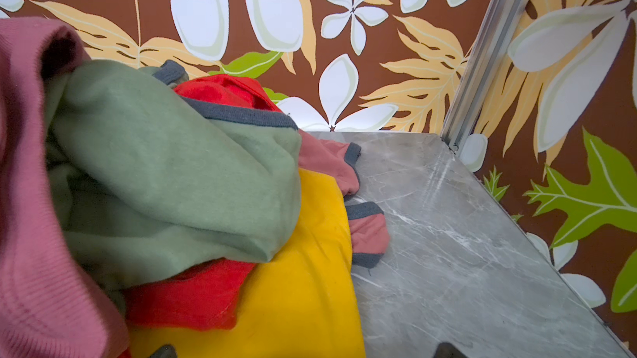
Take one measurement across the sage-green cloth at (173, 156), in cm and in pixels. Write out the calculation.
True size ≈ 10.0 cm
Edges: (159, 81), (195, 264)
Apparent size = √((195 - 159)² + (264 - 81)²) = 187 px
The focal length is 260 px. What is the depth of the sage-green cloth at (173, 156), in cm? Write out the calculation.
Depth = focal length · true size / apparent size = 260 · 10.0 / 187 = 13.9 cm
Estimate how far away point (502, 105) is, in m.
0.397
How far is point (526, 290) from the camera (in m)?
0.233
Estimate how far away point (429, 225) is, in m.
0.288
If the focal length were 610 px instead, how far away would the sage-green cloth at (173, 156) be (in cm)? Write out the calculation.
Depth = focal length · true size / apparent size = 610 · 10.0 / 187 = 32.6 cm
